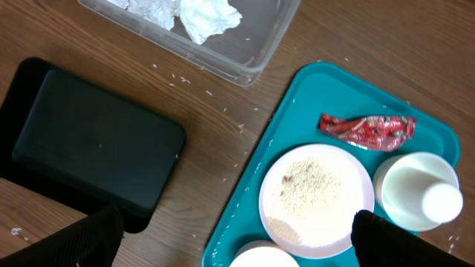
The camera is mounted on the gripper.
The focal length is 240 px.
Robot, how far forward along the tool axis is the white bowl at column 418, row 193 from your fingertips? A rough figure will do.
Around 7 inches.
How far across, left or right, is the red foil wrapper at column 375, row 133 from the jaws? A rough figure will do.
Right: 8 inches.
How much further along its pointing direction must the tool tip go to reach the level of the red foil wrapper at column 375, row 133? A rough figure will do.
Around 10 inches.
Should the hand be moved left or right to match up with the white bowl at column 418, row 193?
Right.
